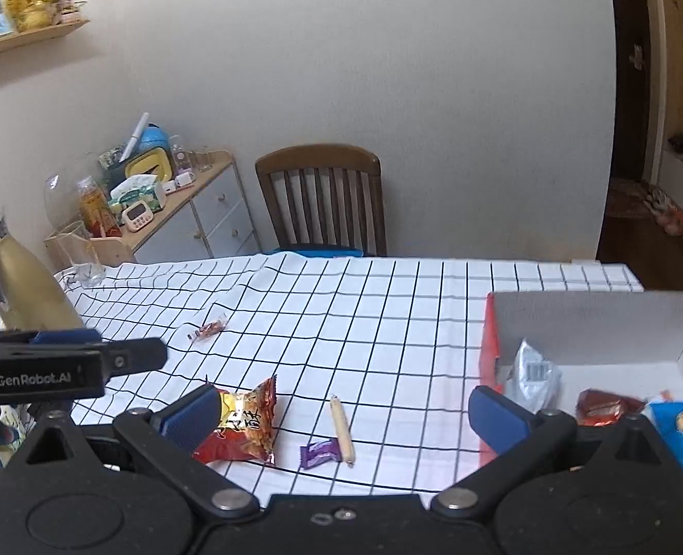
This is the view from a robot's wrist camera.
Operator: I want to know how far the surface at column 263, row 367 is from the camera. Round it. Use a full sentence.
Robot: Along the camera's viewing axis, the surface at column 263, row 367 is 18 inches out.
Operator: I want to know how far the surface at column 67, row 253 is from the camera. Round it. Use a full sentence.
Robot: Along the camera's viewing axis, the surface at column 67, row 253 is 28 inches out.
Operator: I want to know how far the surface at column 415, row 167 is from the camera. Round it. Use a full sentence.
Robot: Along the camera's viewing axis, the surface at column 415, row 167 is 45 inches out.
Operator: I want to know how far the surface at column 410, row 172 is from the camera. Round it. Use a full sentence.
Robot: Along the camera's viewing axis, the surface at column 410, row 172 is 46 inches out.
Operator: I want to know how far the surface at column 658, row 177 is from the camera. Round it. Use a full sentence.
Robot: Along the camera's viewing axis, the surface at column 658, row 177 is 80 inches out.
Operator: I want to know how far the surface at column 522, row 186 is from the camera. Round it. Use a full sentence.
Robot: Along the camera's viewing axis, the surface at column 522, row 186 is 44 inches out.
